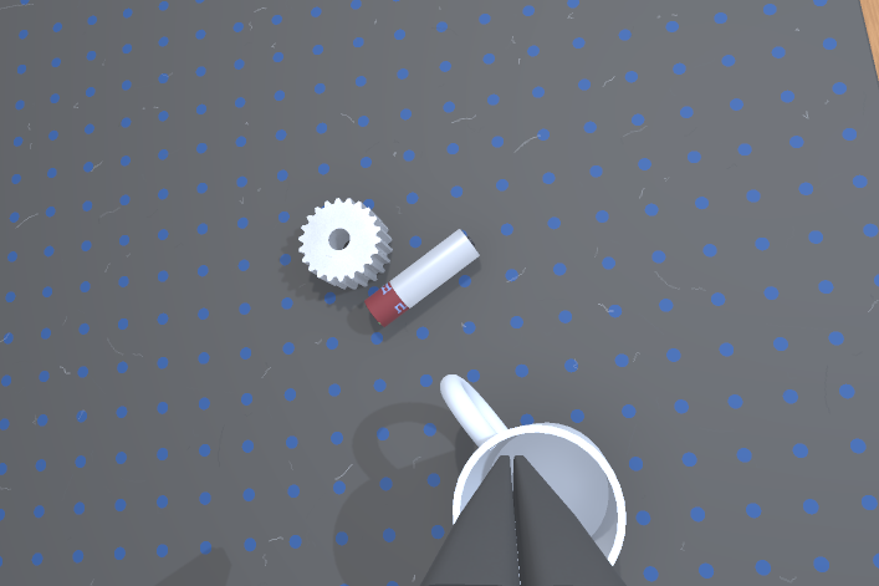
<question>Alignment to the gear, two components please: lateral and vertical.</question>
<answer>Left: 8.7 cm, then up: 0.2 cm</answer>
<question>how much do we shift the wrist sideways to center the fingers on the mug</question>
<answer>Right: 2.8 cm</answer>
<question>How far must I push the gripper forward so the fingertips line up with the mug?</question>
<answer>About 13.8 cm</answer>
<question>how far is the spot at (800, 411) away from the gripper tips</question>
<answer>About 21.3 cm</answer>
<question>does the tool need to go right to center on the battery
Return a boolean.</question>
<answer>False</answer>
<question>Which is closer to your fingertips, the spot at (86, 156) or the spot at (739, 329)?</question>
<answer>The spot at (739, 329)</answer>
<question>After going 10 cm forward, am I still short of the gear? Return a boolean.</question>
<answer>True</answer>
